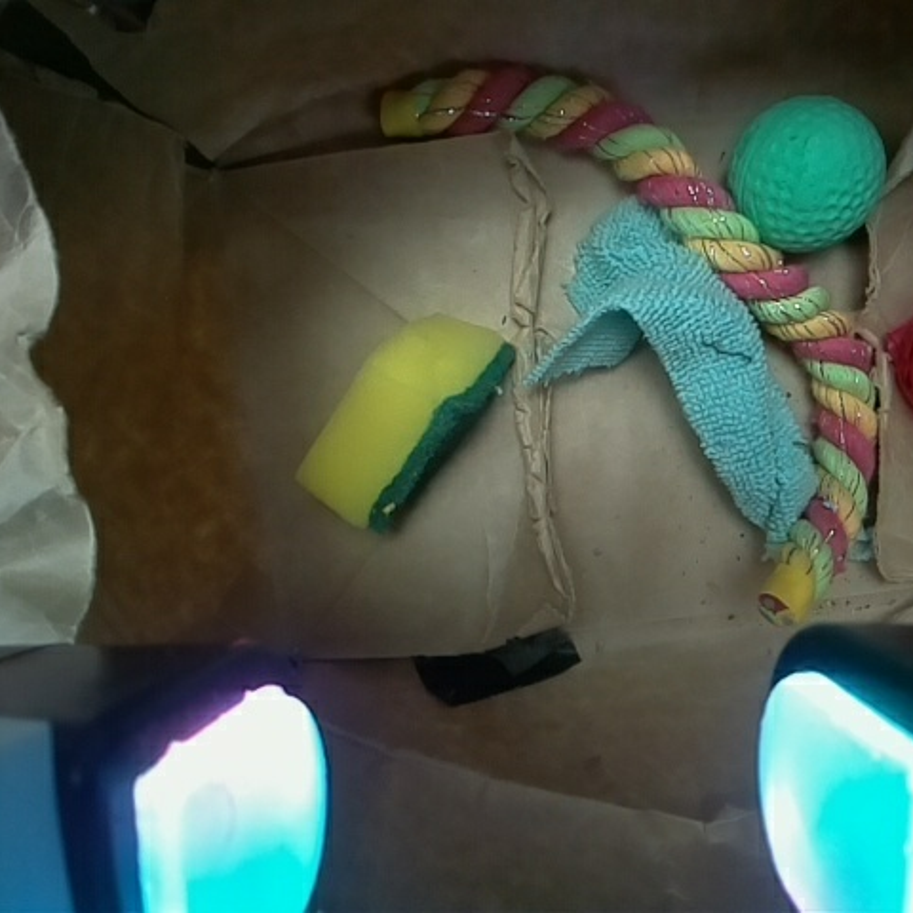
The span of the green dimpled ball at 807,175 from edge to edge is 3.8 centimeters.
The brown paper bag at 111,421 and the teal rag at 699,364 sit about 15.3 centimeters from each other.
